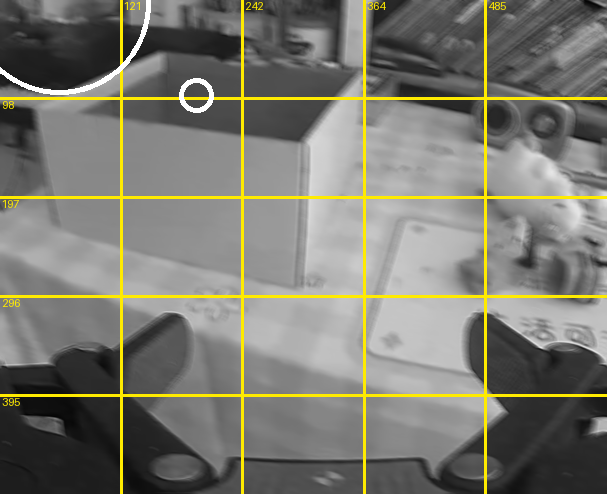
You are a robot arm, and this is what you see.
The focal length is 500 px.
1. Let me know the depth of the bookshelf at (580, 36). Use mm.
712 mm
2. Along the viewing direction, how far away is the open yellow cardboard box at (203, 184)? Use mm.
357 mm
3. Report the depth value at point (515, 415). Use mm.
68 mm
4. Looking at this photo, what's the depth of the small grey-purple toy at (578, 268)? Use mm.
365 mm
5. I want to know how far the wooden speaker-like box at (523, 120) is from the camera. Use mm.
610 mm
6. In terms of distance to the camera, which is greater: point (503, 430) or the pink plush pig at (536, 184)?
the pink plush pig at (536, 184)
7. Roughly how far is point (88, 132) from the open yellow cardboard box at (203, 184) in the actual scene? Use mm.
106 mm
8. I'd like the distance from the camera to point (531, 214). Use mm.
439 mm
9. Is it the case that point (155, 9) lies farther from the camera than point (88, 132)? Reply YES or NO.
YES
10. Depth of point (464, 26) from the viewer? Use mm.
780 mm
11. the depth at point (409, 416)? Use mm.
311 mm
